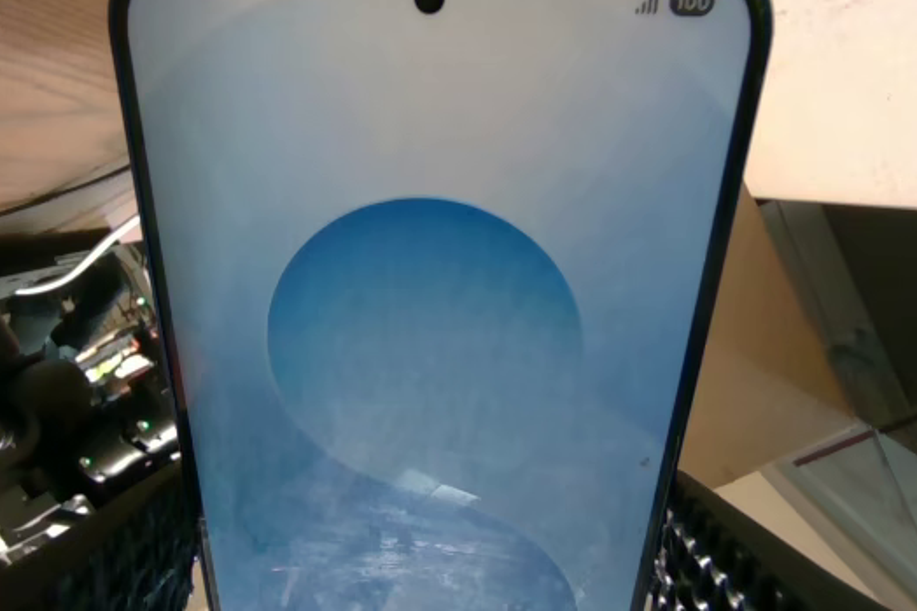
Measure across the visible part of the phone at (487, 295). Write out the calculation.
Physical size: about 7.4 cm
Edge pixels: (156, 295), (713, 295)
Size in pixels = 713 - 156 = 557 px
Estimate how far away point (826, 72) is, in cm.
57.9
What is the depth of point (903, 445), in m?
0.978
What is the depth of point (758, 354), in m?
0.905
